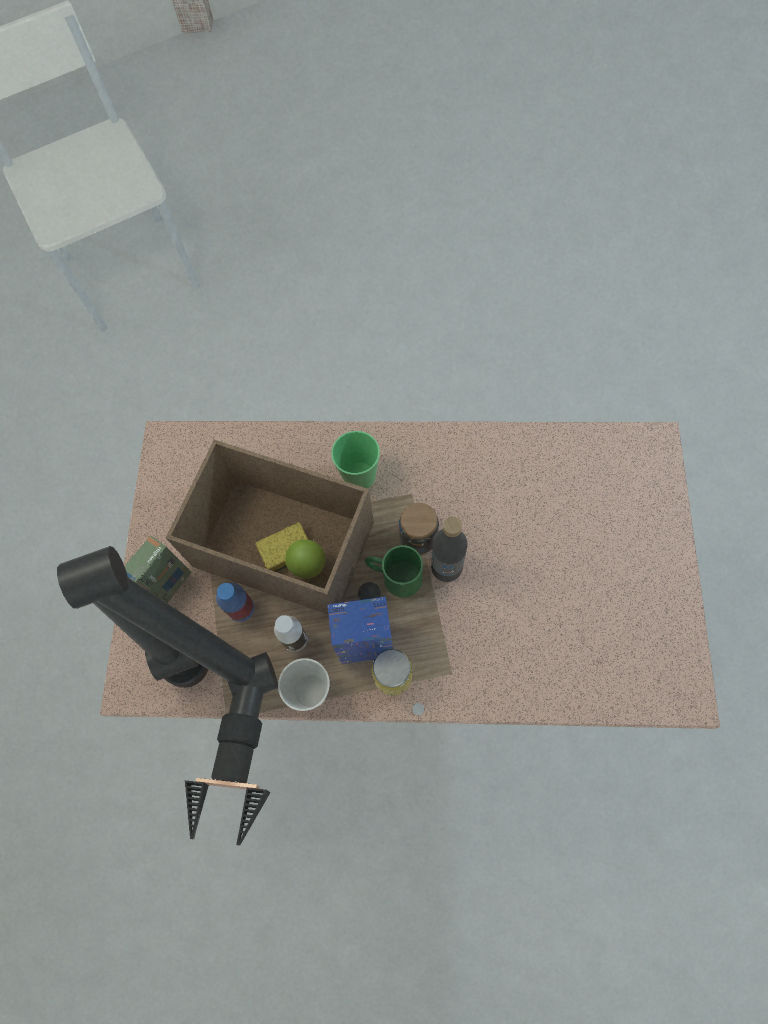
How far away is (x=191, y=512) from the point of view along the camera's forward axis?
132.1 centimetres

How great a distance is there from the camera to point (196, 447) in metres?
1.520

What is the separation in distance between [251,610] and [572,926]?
1.356m

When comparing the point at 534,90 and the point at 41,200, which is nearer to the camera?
the point at 41,200

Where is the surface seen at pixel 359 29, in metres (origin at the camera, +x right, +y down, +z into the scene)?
(-0.110, -2.160, 3.298)

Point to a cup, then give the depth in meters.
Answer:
(356, 458), 1.475 meters

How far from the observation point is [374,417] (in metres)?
2.581

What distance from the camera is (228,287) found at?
2809 mm

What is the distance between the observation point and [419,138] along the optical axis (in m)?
3.048

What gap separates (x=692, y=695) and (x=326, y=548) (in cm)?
71.5

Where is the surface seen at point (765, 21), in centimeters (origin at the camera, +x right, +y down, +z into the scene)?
(166.7, -214.4, 322.0)

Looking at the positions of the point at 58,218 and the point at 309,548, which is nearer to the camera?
the point at 309,548

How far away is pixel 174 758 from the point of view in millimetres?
2190

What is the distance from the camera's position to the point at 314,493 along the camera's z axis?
138.5 centimetres

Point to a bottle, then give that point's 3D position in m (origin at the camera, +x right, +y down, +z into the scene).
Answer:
[449,551], at (0.111, 0.067, 1.249)

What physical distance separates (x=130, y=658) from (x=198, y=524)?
0.278 m

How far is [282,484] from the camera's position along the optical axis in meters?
1.403

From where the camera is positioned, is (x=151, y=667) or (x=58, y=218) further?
(x=58, y=218)

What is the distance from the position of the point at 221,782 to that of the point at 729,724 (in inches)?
64.39
